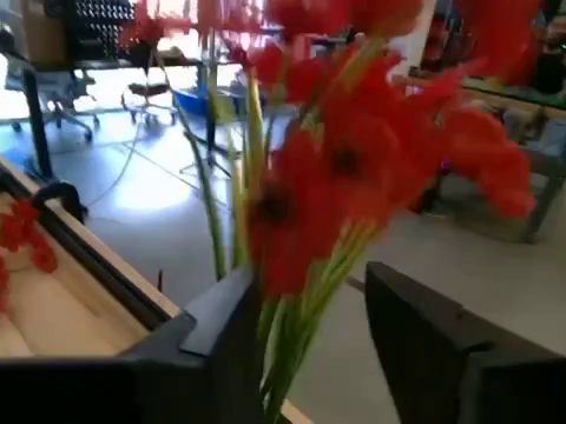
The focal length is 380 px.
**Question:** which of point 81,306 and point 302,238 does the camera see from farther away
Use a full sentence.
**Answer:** As for point 81,306 and point 302,238, the farther away is point 81,306.

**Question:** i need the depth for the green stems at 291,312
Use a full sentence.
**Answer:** Measured from the camera, the green stems at 291,312 are 0.112 m away.

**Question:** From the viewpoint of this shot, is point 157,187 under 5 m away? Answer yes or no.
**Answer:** yes

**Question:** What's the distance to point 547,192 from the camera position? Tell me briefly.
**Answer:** The camera's distance to point 547,192 comes out to 2.452 m.

